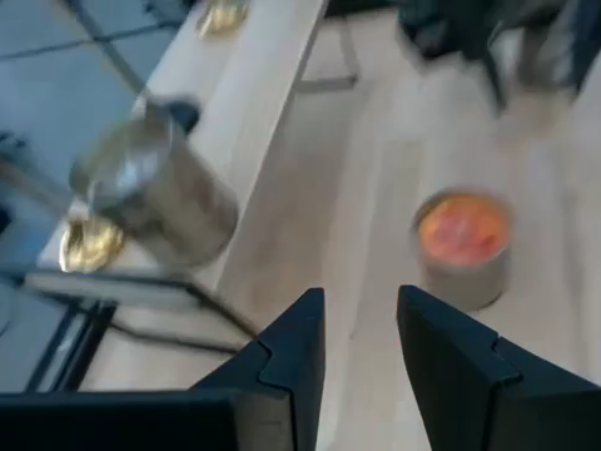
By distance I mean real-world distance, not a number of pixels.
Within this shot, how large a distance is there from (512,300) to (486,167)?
0.15 m

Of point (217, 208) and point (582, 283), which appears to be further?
point (582, 283)

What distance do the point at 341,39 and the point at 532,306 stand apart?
502mm

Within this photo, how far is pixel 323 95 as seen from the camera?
592 millimetres

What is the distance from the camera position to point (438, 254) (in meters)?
0.31

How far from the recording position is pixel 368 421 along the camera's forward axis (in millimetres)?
339

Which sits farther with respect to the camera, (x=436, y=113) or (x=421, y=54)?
(x=436, y=113)

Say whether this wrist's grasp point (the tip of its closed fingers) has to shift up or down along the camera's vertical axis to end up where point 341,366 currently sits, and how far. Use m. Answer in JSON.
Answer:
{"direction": "down", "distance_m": 0.110}

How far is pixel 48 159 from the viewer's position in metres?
2.50

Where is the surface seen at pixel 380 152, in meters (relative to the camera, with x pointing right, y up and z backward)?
(0.099, 0.091, -0.499)

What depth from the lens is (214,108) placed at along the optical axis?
1.328ft

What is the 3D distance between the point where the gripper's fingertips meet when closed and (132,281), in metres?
0.20

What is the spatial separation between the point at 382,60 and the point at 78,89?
290.0 centimetres

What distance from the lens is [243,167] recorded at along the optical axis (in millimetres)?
342

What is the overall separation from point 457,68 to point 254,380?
570 millimetres

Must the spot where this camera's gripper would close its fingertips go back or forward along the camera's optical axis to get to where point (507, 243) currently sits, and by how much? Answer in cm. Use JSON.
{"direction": "forward", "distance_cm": 18.6}

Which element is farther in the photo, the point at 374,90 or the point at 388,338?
the point at 374,90

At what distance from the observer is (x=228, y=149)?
36.2 centimetres

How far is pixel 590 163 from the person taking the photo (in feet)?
1.30

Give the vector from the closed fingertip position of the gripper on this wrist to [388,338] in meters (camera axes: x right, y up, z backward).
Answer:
(0.066, -0.085, -0.262)

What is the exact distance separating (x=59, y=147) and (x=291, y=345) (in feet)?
9.55

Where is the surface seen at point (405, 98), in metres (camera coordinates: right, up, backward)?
(0.140, 0.169, -0.535)

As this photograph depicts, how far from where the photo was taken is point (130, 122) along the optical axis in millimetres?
271

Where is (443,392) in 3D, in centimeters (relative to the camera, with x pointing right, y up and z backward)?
(2.7, -3.1, -7.4)

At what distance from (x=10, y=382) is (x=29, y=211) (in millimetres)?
985

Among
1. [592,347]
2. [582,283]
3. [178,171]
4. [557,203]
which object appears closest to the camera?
[178,171]

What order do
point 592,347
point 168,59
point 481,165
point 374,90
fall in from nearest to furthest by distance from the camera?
point 592,347
point 481,165
point 168,59
point 374,90
